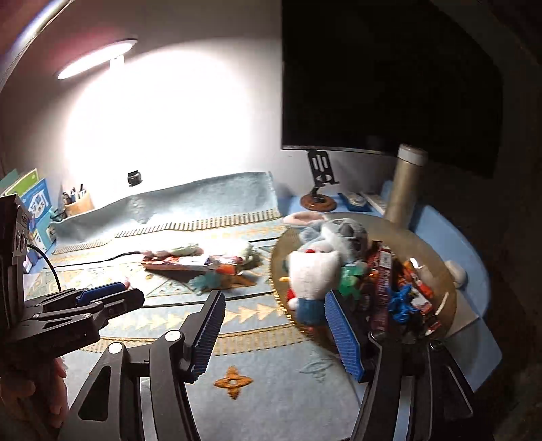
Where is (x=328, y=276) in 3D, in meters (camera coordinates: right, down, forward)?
(0.051, 0.036, 0.187)

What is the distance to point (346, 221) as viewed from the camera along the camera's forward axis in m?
0.29

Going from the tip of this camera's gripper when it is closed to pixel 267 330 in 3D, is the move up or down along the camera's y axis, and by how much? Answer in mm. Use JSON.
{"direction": "down", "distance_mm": 84}

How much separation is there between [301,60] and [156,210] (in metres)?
0.44

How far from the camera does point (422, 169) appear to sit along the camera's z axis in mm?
332

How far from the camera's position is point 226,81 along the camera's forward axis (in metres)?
0.36

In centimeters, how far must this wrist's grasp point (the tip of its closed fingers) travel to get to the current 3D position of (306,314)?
7.9

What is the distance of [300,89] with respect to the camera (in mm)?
309

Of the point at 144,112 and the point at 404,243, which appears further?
the point at 144,112

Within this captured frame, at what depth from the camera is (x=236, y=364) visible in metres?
0.21

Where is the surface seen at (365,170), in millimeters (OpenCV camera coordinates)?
(266, -194, 536)

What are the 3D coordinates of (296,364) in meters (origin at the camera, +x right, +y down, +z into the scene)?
(0.028, 0.151, 0.215)

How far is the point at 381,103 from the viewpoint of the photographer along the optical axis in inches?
12.91

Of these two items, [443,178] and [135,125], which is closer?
[135,125]

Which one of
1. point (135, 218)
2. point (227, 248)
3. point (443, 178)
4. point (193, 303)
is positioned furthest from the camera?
point (443, 178)

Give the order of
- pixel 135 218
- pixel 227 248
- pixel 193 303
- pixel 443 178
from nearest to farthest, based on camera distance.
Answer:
pixel 193 303 < pixel 227 248 < pixel 135 218 < pixel 443 178

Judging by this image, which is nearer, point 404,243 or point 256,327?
point 256,327

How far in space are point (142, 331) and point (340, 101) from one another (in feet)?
1.71

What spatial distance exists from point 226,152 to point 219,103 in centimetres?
12.2

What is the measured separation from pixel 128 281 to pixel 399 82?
683 mm

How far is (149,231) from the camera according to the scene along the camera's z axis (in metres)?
0.40

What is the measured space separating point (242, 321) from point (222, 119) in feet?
1.37

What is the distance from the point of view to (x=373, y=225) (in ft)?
1.13

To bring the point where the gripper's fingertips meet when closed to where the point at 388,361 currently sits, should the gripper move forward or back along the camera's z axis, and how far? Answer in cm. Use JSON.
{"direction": "back", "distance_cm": 7.4}

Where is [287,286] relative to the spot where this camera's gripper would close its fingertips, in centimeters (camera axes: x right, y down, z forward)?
(1.6, 2.2, 11.8)

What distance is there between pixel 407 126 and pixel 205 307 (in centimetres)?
52.7

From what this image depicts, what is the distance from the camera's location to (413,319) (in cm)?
18.5
